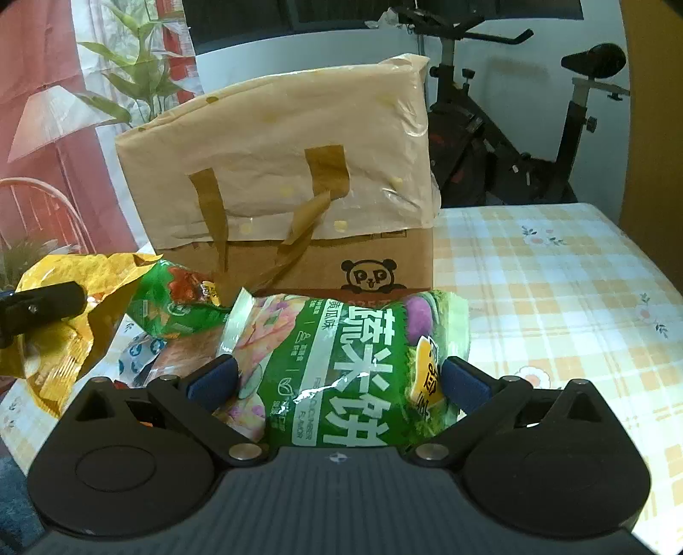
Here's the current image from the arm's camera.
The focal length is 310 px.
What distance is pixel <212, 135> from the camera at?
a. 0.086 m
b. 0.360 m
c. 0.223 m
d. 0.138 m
c
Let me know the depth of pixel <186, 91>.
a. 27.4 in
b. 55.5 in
a
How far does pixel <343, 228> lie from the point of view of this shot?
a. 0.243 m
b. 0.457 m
a
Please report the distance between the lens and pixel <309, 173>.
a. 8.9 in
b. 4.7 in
a
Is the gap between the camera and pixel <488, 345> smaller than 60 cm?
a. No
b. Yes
b
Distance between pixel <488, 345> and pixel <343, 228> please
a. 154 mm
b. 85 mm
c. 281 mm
a
